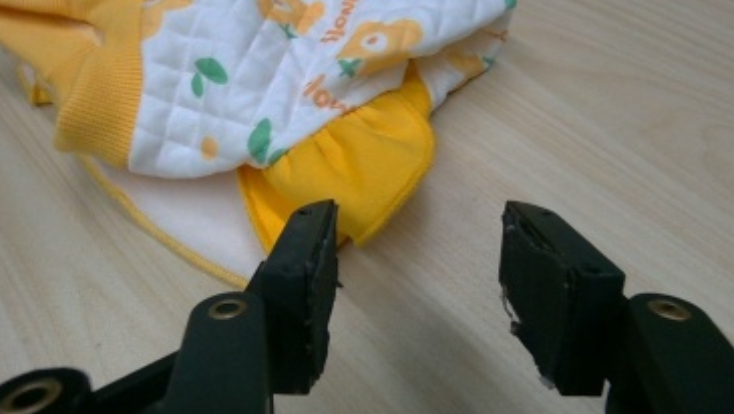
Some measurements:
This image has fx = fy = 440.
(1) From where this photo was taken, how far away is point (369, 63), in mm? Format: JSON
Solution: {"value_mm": 136}
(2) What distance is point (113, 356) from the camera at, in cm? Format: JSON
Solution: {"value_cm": 13.2}
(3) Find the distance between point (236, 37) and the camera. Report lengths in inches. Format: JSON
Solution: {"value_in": 5.5}
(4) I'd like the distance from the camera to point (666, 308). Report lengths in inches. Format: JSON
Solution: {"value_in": 2.6}
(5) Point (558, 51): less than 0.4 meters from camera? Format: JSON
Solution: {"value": true}
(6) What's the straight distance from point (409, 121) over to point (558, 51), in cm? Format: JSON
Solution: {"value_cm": 9.2}
